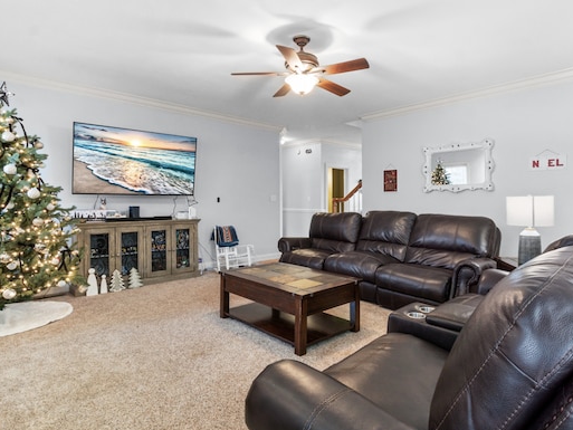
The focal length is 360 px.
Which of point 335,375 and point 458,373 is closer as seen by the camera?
point 458,373

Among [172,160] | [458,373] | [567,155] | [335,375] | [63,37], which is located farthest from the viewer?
[172,160]

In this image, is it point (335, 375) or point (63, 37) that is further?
point (63, 37)

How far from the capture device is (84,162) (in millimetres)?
4595

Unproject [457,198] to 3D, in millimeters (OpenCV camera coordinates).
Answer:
(2357, -230, 4776)

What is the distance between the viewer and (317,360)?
249 cm

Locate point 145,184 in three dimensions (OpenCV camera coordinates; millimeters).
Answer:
(-1910, -414, 5051)

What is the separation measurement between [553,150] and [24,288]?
5.71 metres

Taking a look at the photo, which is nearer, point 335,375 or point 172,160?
point 335,375

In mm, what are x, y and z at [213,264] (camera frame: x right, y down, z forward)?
(-1152, 791, 5879)

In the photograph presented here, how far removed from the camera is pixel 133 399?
2086 mm

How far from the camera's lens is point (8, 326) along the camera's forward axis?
325cm

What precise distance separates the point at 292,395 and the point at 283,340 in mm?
1760

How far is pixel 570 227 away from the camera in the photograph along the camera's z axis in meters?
3.85

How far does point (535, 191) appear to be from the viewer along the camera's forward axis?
13.4 ft

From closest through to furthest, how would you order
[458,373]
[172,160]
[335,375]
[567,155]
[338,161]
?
1. [458,373]
2. [335,375]
3. [567,155]
4. [172,160]
5. [338,161]

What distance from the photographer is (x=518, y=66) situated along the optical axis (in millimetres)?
3676

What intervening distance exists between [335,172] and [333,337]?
641cm

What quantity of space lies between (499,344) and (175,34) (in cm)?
335

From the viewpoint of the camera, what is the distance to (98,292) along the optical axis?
4443 millimetres

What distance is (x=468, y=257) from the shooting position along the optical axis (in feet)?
11.5

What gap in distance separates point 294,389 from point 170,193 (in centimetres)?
461

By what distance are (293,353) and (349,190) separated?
6.91 metres
